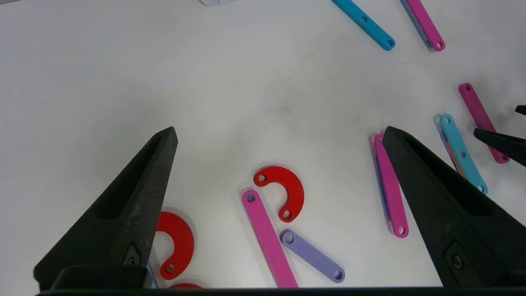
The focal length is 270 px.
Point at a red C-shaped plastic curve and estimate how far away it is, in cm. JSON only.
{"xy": [172, 225], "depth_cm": 27.8}
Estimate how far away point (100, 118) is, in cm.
29.5
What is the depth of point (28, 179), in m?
0.27
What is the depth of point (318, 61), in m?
0.36
